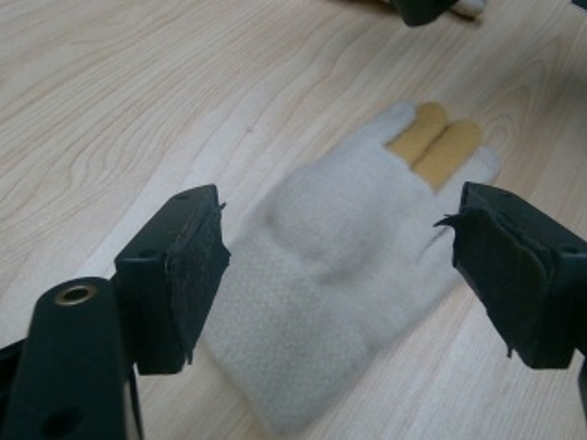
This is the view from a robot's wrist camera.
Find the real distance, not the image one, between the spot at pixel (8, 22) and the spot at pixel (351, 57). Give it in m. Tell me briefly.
The distance from the spot at pixel (8, 22) to the spot at pixel (351, 57) is 0.21 m.

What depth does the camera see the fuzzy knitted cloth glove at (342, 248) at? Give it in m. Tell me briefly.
The fuzzy knitted cloth glove at (342, 248) appears at a camera distance of 0.18 m.

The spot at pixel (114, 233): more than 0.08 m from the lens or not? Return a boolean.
true

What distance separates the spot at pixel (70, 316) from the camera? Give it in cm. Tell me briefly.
The camera is separated from the spot at pixel (70, 316) by 7 cm.

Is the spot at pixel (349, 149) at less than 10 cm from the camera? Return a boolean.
false

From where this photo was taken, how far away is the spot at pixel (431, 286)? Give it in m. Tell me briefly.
In camera coordinates, the spot at pixel (431, 286) has a depth of 0.19 m.

